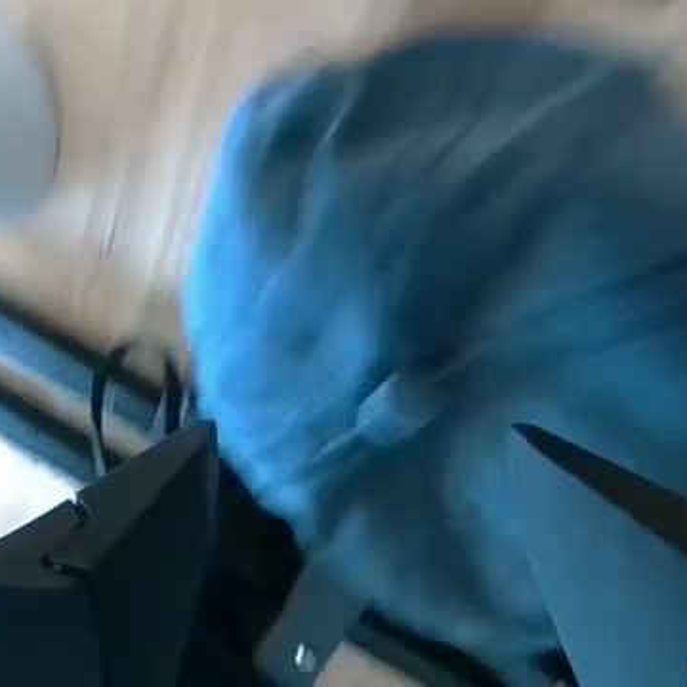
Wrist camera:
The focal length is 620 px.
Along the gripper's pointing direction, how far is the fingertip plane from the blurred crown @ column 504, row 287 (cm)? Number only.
10.1
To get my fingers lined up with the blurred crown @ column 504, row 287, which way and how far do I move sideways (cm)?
right by 5.1
